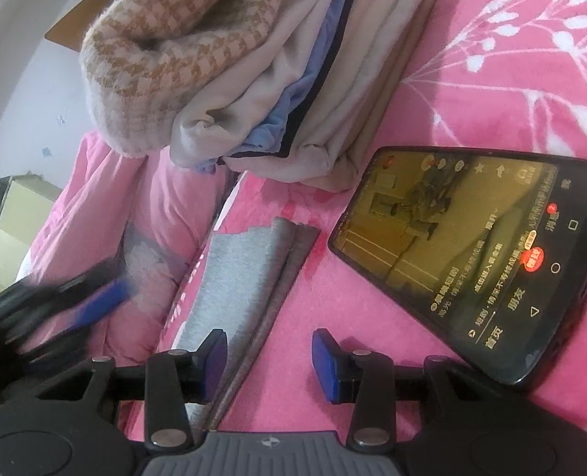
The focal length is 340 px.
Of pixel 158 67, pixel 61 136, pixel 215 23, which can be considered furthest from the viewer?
pixel 61 136

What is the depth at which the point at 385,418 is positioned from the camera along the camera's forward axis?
0.209ft

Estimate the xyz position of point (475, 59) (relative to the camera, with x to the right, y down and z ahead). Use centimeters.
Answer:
(10.6, -10.3, 16.2)

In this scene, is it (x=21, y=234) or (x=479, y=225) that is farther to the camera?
(x=21, y=234)

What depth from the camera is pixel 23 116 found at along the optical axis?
193.8 cm

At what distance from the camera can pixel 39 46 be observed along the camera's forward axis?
1836 millimetres

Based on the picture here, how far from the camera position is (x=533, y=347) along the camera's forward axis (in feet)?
0.254

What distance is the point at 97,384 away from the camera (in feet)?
0.223

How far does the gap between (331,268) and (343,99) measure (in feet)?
0.360

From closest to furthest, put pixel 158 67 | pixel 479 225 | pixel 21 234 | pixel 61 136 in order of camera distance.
pixel 479 225, pixel 158 67, pixel 21 234, pixel 61 136

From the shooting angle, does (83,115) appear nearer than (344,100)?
No

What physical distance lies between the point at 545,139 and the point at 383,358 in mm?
103

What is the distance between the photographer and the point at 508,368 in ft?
0.270

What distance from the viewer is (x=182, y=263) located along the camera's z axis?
625 millimetres

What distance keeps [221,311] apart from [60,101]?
8.544 ft

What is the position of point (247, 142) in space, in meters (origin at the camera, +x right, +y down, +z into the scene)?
(-0.027, -0.058, 0.203)

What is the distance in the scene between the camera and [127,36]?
0.489 ft

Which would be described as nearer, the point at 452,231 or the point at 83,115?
the point at 452,231

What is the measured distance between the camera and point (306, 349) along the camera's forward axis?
0.589ft

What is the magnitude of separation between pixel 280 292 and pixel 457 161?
143 mm

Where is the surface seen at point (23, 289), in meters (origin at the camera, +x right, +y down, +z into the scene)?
(-0.185, 0.033, 0.185)

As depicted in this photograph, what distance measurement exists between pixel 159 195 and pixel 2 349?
463 millimetres

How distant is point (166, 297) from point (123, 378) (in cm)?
58.0
